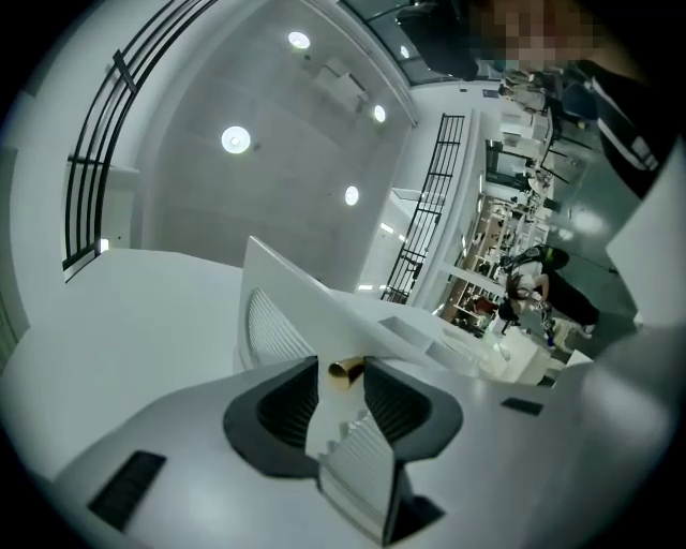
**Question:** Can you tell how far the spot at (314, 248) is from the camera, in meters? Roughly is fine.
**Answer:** 5.4 m

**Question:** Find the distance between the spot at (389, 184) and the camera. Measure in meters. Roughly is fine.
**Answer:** 5.9 m

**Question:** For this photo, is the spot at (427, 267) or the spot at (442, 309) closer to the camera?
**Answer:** the spot at (427, 267)

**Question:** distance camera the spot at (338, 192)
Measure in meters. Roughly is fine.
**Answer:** 5.0 m

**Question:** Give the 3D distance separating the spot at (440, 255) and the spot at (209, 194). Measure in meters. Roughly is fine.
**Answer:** 6.3 m

